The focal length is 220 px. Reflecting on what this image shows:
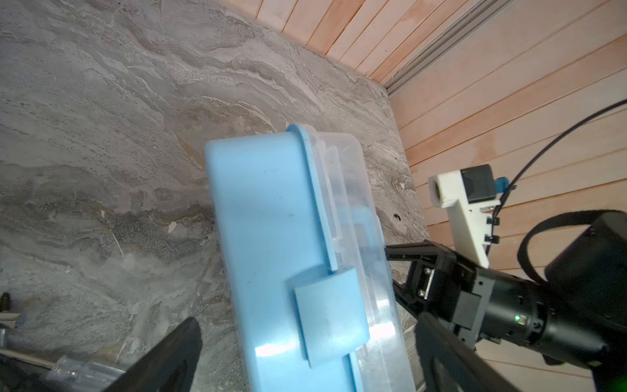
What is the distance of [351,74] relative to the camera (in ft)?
2.01

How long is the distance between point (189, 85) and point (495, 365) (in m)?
0.90

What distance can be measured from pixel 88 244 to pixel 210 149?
183mm

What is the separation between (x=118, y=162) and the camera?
244 millimetres

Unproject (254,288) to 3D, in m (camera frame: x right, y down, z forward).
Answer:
(-0.031, 0.048, 0.131)

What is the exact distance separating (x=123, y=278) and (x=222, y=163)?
18.3 cm

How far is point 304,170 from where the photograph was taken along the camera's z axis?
15.3cm

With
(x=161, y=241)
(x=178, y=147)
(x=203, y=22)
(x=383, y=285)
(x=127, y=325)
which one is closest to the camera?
(x=383, y=285)

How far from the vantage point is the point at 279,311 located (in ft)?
0.43

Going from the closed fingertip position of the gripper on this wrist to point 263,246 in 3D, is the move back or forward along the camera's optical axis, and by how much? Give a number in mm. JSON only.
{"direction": "forward", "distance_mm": 42}

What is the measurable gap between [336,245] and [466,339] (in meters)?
0.13

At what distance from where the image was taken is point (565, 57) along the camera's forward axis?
470mm

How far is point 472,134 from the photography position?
60.0 centimetres

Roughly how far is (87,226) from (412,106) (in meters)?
0.81

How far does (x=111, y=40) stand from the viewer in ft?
0.90

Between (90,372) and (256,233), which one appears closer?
(256,233)

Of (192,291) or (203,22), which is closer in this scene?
(192,291)

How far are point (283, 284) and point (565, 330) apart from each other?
23.7cm

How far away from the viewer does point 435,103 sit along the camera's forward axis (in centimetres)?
66.4

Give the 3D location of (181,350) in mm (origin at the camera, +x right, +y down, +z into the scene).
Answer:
(-46, 51, 80)

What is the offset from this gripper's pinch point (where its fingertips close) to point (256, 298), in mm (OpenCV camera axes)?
(-29, 2, 36)

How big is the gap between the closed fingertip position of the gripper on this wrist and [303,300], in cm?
3.7

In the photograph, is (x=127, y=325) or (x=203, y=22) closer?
(x=127, y=325)

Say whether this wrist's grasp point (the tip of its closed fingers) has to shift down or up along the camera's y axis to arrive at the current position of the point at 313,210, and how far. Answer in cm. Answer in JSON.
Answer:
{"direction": "up", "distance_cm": 4.5}

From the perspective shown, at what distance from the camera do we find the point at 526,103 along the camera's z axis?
51.9 cm

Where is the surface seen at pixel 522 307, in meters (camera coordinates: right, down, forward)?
(0.186, 0.086, 0.190)

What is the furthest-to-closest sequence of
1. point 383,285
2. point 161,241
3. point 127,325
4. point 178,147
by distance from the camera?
point 178,147 → point 161,241 → point 127,325 → point 383,285
